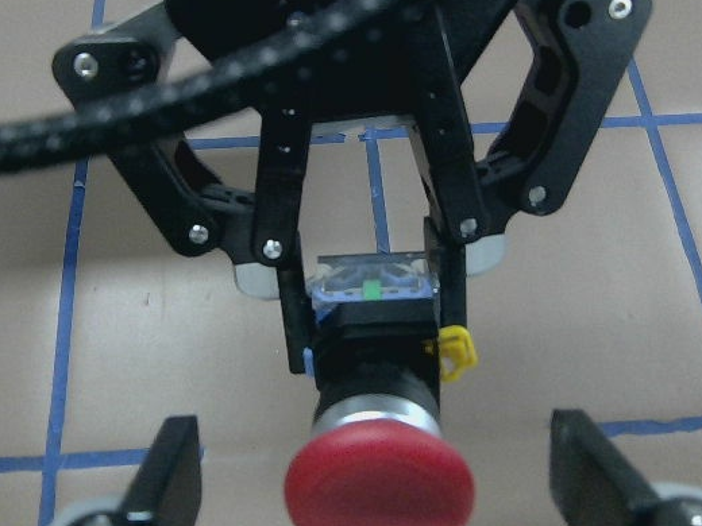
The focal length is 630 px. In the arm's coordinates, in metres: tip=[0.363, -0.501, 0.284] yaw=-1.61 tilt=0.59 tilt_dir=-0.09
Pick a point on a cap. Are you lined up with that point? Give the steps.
Cap: at (380, 487)
Spot straight below the gripper: (371, 432)
Error right in the image ≈ -0.001 m
Error up in the image ≈ -0.014 m
Image right, in the arm's axes = (cos(yaw), sin(yaw)) = (cos(-1.61), sin(-1.61)) = (-0.039, -0.999)
Image up, in the arm's axes = (-sin(yaw), cos(yaw)) = (0.999, -0.039)
Move = error right × image right + error up × image up = -0.001 × (-0.039, -0.999) + (-0.014) × (0.999, -0.039) = (-0.014, 0.002) m
Goal = tip + move = (0.363, -0.501) + (-0.014, 0.002) = (0.349, -0.499) m
Distance to move = √((-0.014)² + 0.002²) = 0.014 m
Lined up (within 0.02 m)? 0.014 < 0.02, so yes
